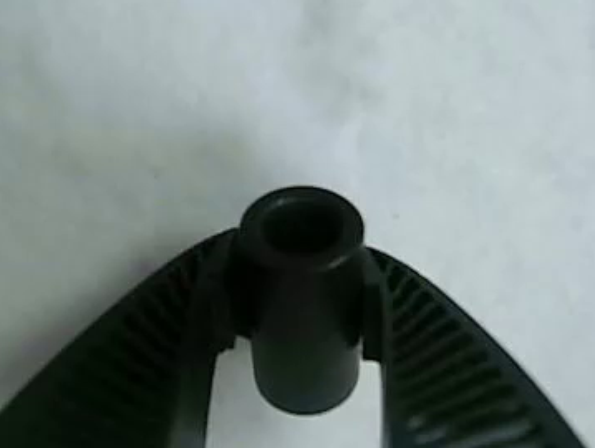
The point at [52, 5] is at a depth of 13.1 centimetres.
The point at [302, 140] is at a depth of 13.8 centimetres.
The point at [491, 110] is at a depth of 14.3 centimetres.
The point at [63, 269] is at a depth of 13.2 centimetres.
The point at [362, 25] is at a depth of 13.9 centimetres.
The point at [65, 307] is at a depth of 13.3 centimetres.
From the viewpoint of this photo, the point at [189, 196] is 13.5 centimetres away.
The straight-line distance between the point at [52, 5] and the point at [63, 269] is 4.6 centimetres.
